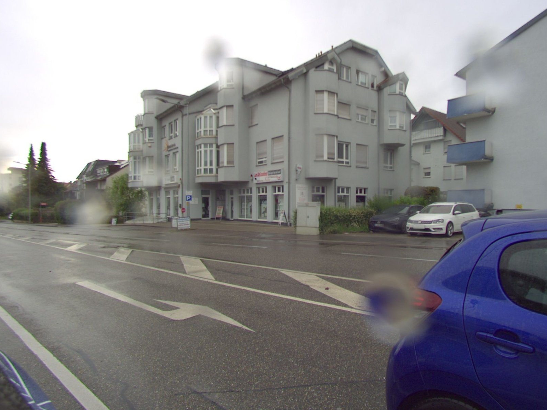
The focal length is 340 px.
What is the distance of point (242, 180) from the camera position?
2582 centimetres

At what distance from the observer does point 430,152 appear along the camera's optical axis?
3864cm

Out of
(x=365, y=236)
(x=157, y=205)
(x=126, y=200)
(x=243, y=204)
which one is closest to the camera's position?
(x=365, y=236)

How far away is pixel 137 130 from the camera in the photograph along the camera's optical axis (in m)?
35.6

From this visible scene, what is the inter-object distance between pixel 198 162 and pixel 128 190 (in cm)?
1659

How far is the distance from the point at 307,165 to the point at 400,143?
9.35 m

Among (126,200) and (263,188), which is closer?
(263,188)

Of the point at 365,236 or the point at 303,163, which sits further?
the point at 303,163

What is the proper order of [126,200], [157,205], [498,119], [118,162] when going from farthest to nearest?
[118,162] → [126,200] → [157,205] → [498,119]

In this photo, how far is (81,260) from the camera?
10.4 metres

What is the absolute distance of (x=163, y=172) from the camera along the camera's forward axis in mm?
32911

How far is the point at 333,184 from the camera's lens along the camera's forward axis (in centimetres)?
2411

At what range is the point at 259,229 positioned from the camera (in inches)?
838

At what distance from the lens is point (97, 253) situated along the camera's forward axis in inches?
468

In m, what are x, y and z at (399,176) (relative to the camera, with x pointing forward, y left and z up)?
(28.72, -10.79, 2.40)

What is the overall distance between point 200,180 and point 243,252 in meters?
17.6

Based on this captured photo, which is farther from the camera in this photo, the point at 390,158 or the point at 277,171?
the point at 390,158

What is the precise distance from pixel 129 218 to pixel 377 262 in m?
38.2

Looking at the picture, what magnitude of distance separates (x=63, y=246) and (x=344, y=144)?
60.6ft

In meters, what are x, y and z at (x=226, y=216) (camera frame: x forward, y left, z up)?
(29.24, 3.93, -0.93)

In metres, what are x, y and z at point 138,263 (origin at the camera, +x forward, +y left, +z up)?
(9.58, 3.72, -1.58)

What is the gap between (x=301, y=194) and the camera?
22372mm

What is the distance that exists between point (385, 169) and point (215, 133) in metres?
14.1
